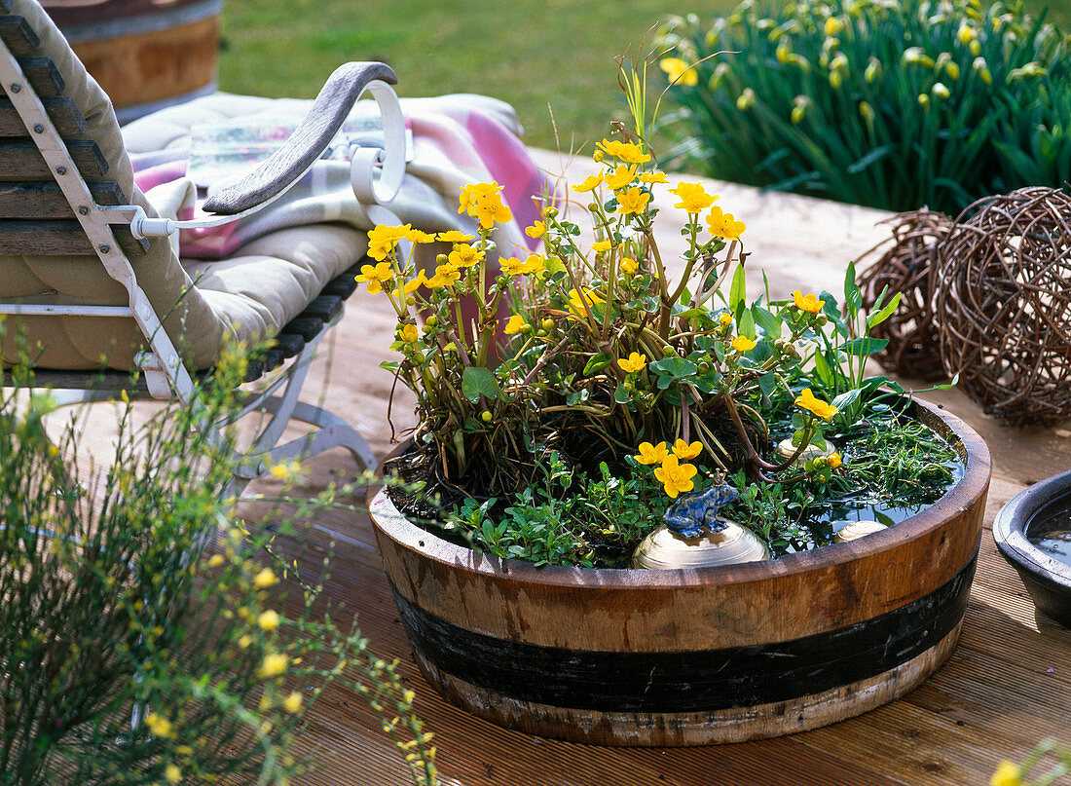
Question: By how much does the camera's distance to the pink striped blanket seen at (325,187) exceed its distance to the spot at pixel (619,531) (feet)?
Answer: The pink striped blanket seen at (325,187) is farther from the camera than the spot at pixel (619,531) by 1.7 feet.

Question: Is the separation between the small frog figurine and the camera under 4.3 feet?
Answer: No

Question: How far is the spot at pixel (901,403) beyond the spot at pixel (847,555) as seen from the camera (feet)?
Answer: Along the viewing axis, the spot at pixel (901,403) lies beyond the spot at pixel (847,555) by 1.2 feet.

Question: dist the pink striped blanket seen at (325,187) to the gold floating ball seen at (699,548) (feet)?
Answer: distance from the pink striped blanket seen at (325,187) to the gold floating ball seen at (699,548) is roughly 2.9 feet

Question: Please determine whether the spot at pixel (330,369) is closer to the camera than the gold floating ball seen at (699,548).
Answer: No

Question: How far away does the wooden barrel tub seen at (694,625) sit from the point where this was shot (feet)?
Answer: In camera coordinates, the wooden barrel tub seen at (694,625) has a depth of 5.3 feet.

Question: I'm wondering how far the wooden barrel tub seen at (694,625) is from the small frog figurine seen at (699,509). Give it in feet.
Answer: The actual distance between the small frog figurine seen at (699,509) and the wooden barrel tub seen at (694,625) is close to 0.4 feet.

